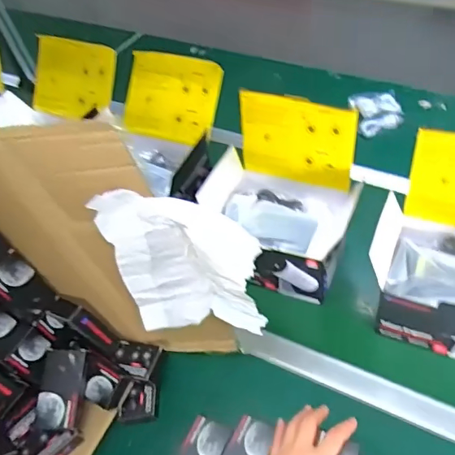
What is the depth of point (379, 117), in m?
1.114
